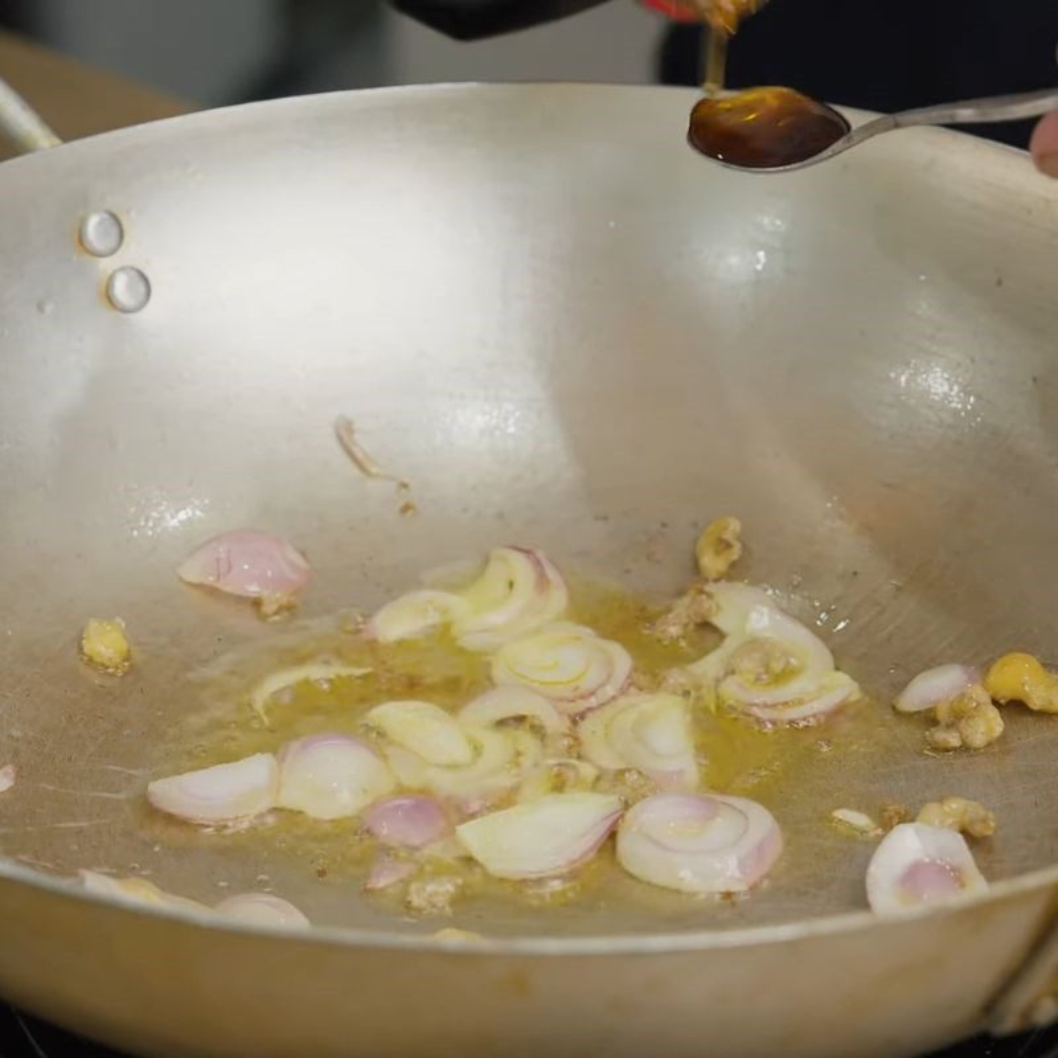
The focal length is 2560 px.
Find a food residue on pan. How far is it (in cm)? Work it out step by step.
Pixel: (372, 464)
Edges: (335, 419), (417, 513)
Apparent size = √((417 − 335)² + (513 − 419)²) = 125 px
Actual size ≈ 2.7 cm
Depth = focal length × actual size / apparent size = 2560 × 2.7 / 125 = 55.3 cm
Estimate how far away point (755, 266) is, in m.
0.56
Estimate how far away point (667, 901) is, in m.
0.46
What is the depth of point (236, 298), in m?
0.56
